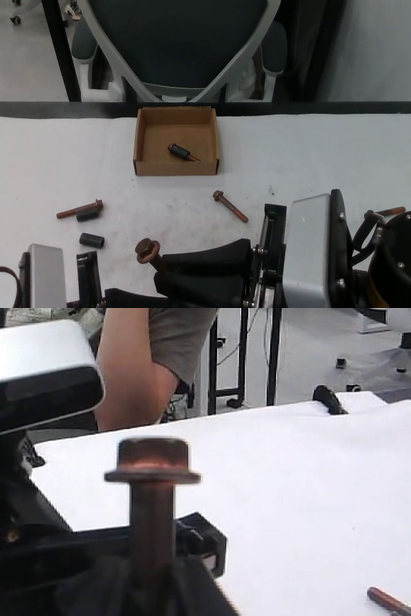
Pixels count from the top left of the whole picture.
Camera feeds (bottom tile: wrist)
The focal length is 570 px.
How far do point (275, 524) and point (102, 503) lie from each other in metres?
0.174

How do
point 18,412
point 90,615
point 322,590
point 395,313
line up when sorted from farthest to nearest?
point 395,313 → point 322,590 → point 18,412 → point 90,615

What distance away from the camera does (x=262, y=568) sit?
0.493 meters

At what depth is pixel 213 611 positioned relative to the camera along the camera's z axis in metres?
0.094

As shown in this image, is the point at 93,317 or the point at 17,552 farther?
the point at 93,317

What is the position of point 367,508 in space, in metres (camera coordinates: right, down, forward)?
(0.159, 0.045, 0.578)

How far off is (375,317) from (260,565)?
2.363 meters

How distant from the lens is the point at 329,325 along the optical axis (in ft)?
12.422

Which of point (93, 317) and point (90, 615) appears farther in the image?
point (93, 317)

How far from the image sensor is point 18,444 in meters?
0.179

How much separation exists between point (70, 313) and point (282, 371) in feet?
7.612

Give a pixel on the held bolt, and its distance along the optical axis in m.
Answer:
(151, 526), 0.104 m

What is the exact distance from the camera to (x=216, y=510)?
0.568 meters

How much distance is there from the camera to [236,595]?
18.22 inches

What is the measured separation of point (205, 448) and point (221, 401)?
6.393 ft

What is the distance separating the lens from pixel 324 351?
3350 millimetres

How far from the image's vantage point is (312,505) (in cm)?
57.8

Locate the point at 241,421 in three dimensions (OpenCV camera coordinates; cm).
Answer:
(4.7, -5.3, 74.8)
